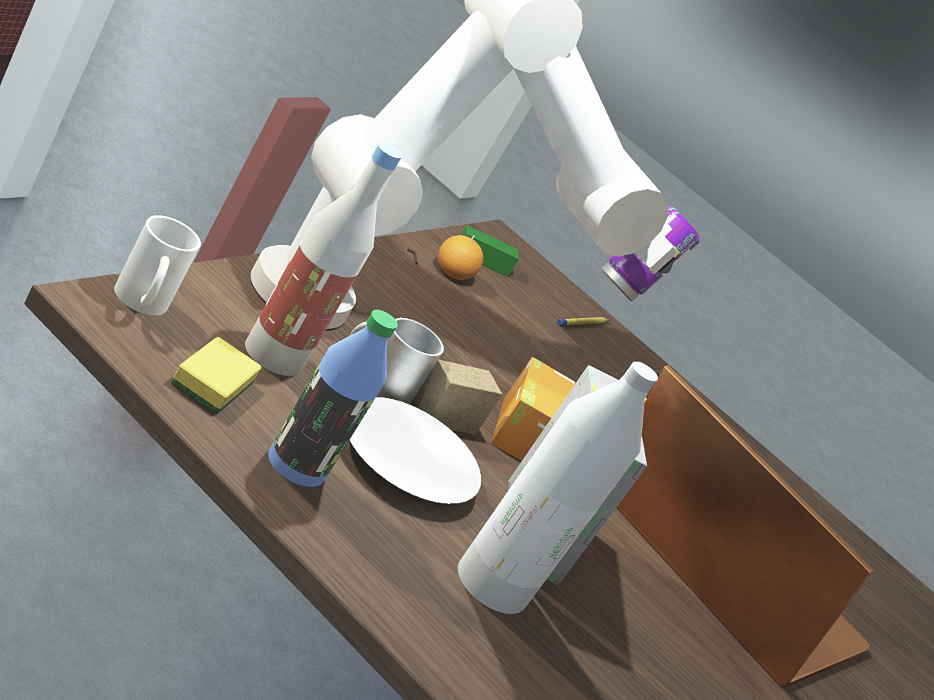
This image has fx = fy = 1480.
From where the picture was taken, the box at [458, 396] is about 1.8 metres away.
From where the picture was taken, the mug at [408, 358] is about 1.8 metres away.
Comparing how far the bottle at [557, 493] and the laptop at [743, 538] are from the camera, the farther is the laptop.
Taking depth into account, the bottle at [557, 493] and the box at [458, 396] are 0.3 metres apart.
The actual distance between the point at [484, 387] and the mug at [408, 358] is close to 0.1 metres.
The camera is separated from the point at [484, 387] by 1.8 metres.
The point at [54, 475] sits 2.9 metres from the camera.
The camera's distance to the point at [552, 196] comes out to 5.6 metres.
